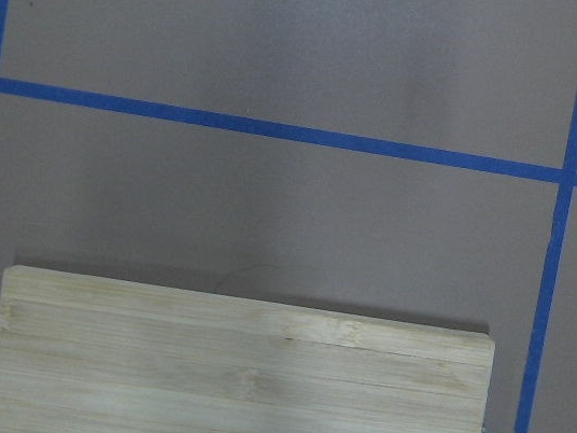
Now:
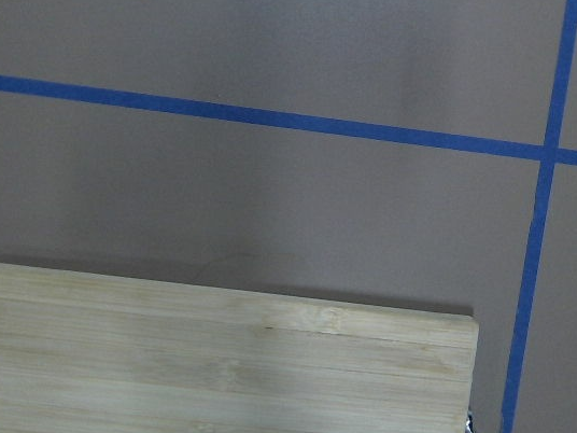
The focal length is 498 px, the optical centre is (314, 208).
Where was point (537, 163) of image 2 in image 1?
[556, 185]
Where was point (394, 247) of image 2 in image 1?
[413, 263]
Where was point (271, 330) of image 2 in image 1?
[291, 341]
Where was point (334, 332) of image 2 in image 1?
[352, 345]
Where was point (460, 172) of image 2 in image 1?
[480, 192]
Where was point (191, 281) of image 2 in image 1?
[212, 290]
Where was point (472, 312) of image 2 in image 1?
[488, 330]
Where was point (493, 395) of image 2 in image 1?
[507, 413]
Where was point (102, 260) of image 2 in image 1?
[127, 266]
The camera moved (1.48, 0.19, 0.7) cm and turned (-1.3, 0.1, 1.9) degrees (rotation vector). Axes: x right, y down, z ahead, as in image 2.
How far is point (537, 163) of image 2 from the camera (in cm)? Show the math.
Match in image 1: (556, 185)
Lens distortion: small
Corrected for the turn = (556, 185) rotated by (1.3, -0.1, -1.9) degrees = (554, 166)
Shift in x = 554 - 537 = 17 px
Pixels from centre = 554 - 314 = 240 px
Depth = (focal length × move right - pixels from centre × move ahead) / shift = (498 × 1.48 - 240 × 0.7) / 17 = (737.04 - 168) / 17 = 569.04 / 17 = 33.5 cm
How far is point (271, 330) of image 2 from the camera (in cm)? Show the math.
Match in image 1: (291, 341)
Lens distortion: small
Corrected for the turn = (291, 341) rotated by (1.3, -0.1, -1.9) degrees = (294, 330)
Shift in x = 294 - 271 = 23 px
Pixels from centre = 294 - 314 = -20 px
Depth = (focal length × move right - pixels from centre × move ahead) / shift = (498 × 1.48 - (-20) × 0.7) / 23 = (737.04 - (-14)) / 23 = 751.04 / 23 = 32.7 cm
